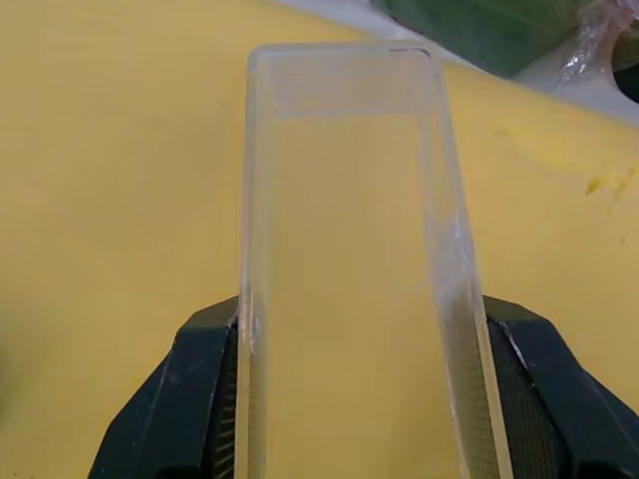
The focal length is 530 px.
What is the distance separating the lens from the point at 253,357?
0.079 m

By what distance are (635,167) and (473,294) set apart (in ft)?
0.506

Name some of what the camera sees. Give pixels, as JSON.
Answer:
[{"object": "clear cover", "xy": [351, 337]}]

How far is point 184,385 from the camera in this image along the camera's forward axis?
0.218 ft

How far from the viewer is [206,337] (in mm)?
74

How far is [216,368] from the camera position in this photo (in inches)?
2.71

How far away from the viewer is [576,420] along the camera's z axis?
6.3 cm

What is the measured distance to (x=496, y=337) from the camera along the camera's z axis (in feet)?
0.262

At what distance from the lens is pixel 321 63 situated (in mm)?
121

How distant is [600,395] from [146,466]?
0.185ft

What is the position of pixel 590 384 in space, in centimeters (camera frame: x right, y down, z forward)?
(3.5, 1.9, 6.8)

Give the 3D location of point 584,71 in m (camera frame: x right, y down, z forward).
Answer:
(0.170, -0.107, 0.348)

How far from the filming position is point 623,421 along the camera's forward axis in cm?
6.4

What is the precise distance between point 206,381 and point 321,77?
81 millimetres
